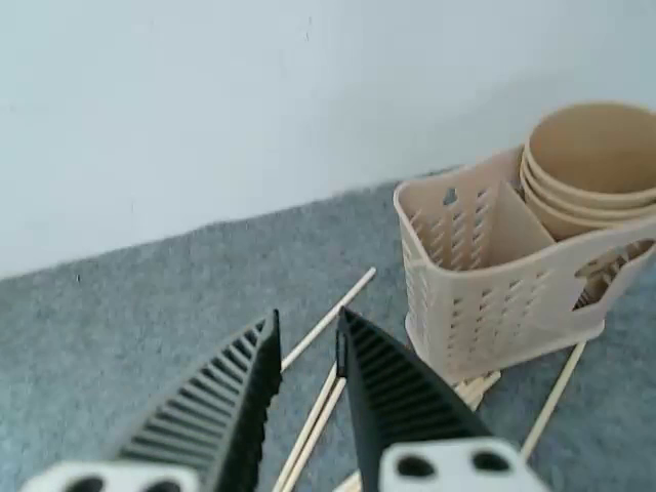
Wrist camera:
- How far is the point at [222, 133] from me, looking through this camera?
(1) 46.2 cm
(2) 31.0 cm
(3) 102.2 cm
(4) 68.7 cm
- (1)
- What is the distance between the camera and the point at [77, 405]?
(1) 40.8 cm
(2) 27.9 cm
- (1)
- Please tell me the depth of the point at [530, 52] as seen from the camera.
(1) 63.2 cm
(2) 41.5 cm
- (2)
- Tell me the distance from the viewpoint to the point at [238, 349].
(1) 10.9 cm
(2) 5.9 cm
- (1)
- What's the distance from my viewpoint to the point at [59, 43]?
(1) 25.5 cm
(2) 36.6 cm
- (2)
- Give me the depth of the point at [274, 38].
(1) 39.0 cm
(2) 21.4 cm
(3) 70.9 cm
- (1)
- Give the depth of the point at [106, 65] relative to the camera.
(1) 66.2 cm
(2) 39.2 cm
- (2)
